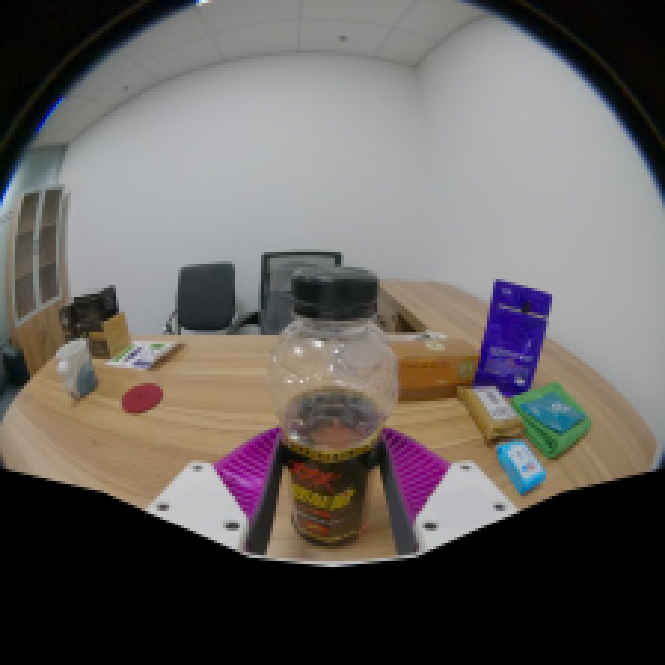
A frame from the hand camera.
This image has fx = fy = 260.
I want to know how far the point at x=342, y=250 is from the point at x=238, y=280. In millimetres, please.

729

The small red disc or the point at x=268, y=274, farther from camera?

point at x=268, y=274

The purple packet or the point at x=351, y=224, farther from camera?

point at x=351, y=224

Not the pixel distance, the real one: how far is the wooden worktop at x=179, y=417 from the point at x=277, y=402? In millimetres, please.

303

